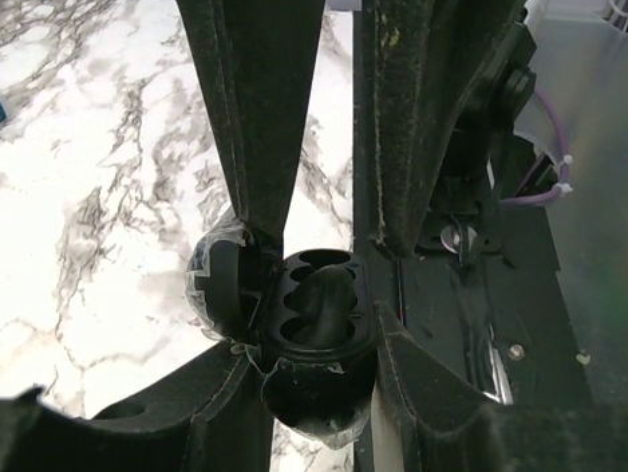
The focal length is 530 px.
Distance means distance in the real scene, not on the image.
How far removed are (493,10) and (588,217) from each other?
386 millimetres

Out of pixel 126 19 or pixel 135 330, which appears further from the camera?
pixel 126 19

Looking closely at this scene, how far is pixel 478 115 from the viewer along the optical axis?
1.163ft

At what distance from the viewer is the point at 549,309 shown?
0.373 metres

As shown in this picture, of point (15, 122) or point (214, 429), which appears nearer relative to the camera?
point (214, 429)

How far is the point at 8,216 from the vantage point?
16.29 inches

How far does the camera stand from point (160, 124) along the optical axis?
484 mm

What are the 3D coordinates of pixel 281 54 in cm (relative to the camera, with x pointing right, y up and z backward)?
(-0.6, 3.4, -10.1)

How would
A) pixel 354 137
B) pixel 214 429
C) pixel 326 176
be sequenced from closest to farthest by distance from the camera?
pixel 214 429, pixel 326 176, pixel 354 137

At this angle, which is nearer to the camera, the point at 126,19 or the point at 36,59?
the point at 36,59

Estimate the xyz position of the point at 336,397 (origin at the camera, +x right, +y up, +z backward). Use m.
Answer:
(0.004, -0.030, -0.098)

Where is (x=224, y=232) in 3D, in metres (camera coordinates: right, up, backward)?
(-0.017, 0.001, -0.102)

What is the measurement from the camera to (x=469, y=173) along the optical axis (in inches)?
16.67

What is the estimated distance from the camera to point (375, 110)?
0.268 ft

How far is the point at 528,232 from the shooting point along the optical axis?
0.416 meters

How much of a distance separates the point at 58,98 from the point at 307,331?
0.485 metres

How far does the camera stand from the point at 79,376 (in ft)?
1.104

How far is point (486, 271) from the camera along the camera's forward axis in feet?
1.285

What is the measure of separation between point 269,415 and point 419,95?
75 mm

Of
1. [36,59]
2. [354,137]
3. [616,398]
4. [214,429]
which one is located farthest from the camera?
[36,59]

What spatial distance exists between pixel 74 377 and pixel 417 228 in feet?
1.015

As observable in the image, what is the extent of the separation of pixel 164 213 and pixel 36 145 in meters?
0.139
